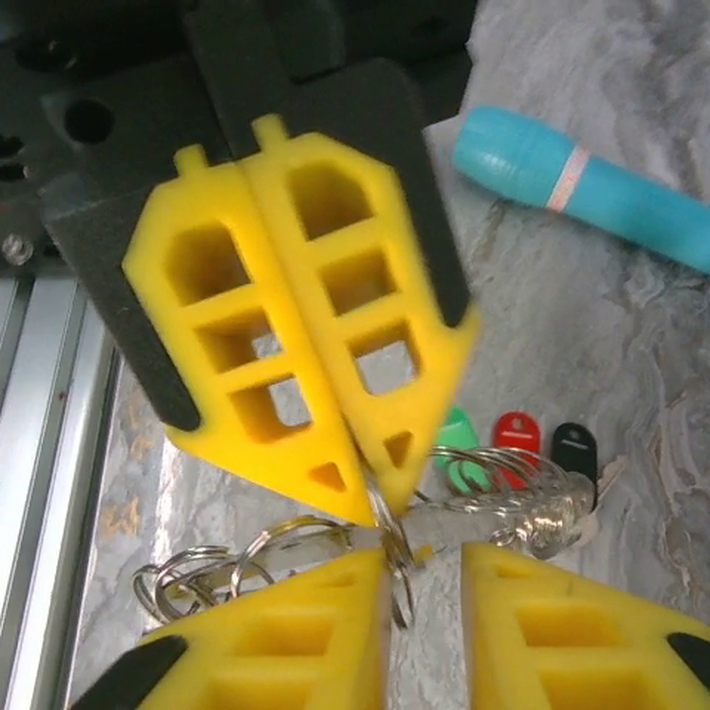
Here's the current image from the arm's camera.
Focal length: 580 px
Q1. If I poke the teal tube on its right side, will it slide toward the centre of the photo?
A1. yes

Q2. If you cut the photo in half but wanted to keep the red tag near (516,429), which half would you throw away, right or left?
A2. left

Q3. A card covers exactly one half of the image, left or right. Which half must it be if the red tag near (516,429) is showing?
A3. left

Q4. Trimming the picture strip by strip from its bottom, does the red tag near (516,429) survive longer than the teal tube?
A4. no

Q5. Sorting by position in the frame with the lowest in the image listed first, which of the red tag near (516,429) or the teal tube comes first?
A5. the red tag

